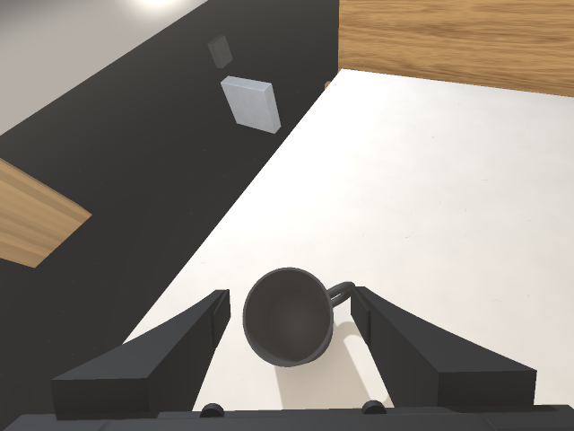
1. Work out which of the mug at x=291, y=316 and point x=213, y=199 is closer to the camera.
the mug at x=291, y=316
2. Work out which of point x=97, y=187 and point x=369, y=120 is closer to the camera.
point x=369, y=120
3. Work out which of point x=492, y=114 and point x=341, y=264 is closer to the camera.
point x=341, y=264
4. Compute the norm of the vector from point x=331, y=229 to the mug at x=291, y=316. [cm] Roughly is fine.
approx. 15 centimeters
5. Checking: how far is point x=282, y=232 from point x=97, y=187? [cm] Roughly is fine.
approx. 236 centimeters
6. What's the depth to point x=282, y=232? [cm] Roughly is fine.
approx. 39 centimeters
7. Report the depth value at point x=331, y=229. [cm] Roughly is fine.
approx. 38 centimeters
